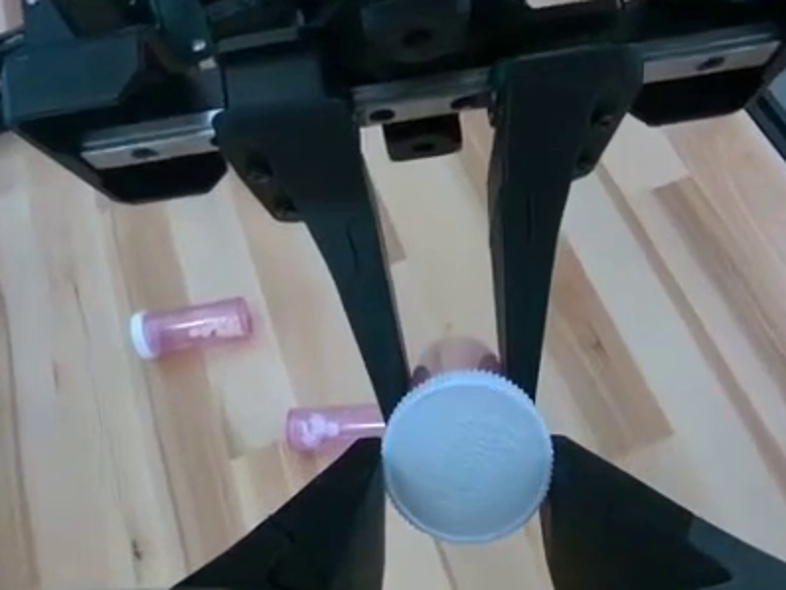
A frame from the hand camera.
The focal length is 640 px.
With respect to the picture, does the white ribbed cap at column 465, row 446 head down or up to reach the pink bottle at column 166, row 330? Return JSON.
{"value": "up"}

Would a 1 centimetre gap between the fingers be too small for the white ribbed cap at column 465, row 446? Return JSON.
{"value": true}

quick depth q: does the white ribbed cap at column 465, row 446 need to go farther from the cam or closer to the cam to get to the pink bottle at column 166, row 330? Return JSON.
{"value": "farther"}

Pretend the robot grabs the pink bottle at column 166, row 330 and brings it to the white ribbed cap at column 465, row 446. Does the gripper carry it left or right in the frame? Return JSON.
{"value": "right"}

